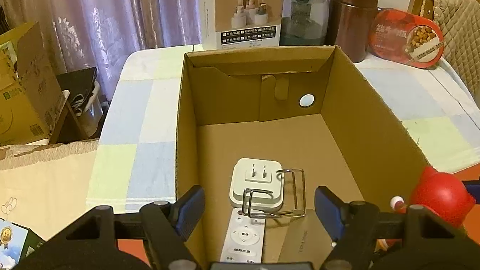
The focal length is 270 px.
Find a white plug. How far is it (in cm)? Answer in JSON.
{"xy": [250, 173], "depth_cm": 31.0}
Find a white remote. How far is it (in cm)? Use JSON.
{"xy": [244, 234], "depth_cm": 26.4}
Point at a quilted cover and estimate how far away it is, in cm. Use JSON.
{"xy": [466, 25], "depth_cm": 63.2}
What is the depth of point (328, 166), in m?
0.365
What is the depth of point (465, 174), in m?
0.355
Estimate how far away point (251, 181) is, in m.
0.307
